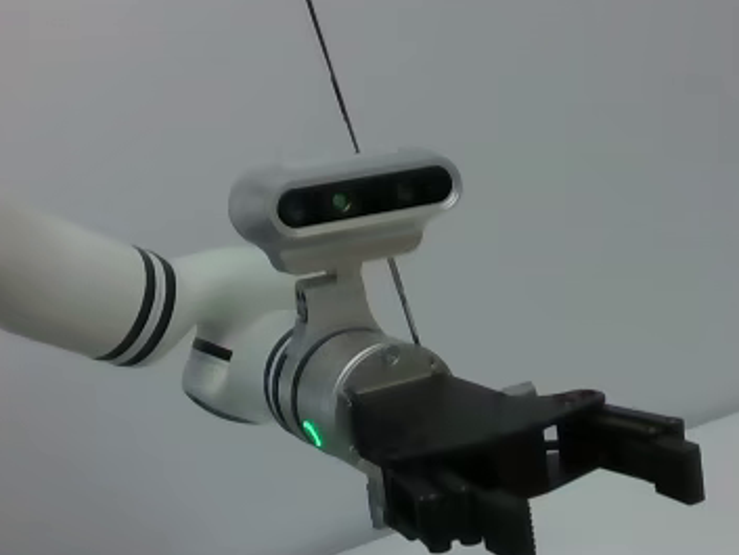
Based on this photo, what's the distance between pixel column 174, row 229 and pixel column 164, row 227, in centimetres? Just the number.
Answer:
0.7
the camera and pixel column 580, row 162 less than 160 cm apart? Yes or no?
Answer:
Yes
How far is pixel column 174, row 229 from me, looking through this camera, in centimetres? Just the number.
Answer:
88.4
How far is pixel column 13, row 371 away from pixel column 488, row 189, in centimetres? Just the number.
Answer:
35.4
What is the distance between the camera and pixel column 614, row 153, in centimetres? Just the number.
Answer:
92.6
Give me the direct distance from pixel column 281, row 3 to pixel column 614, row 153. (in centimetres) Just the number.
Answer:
26.2
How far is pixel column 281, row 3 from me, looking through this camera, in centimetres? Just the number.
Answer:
88.0
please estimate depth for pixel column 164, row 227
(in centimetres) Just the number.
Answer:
88.2
